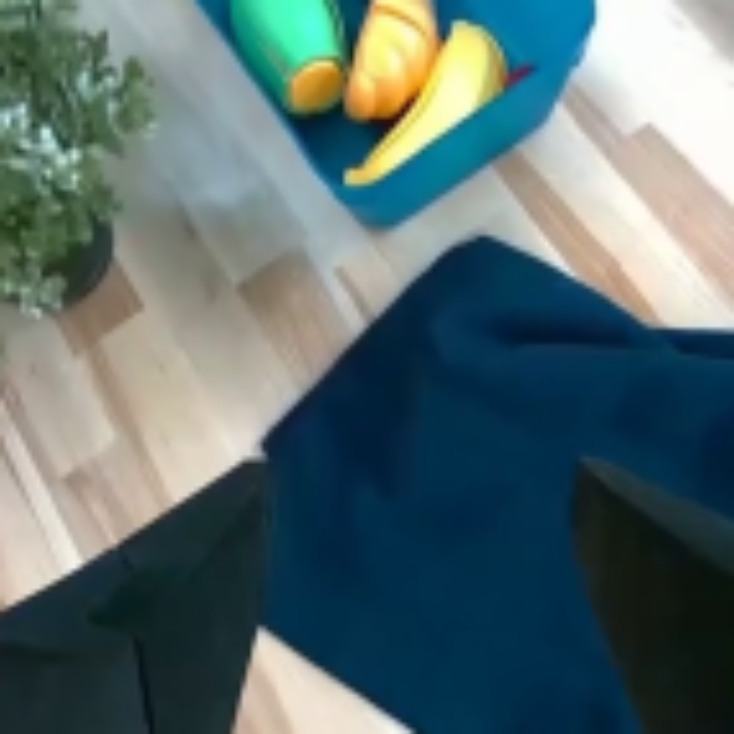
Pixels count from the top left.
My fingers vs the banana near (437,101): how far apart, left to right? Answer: 2.1 cm to the right
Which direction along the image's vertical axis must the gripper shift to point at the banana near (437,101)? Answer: up
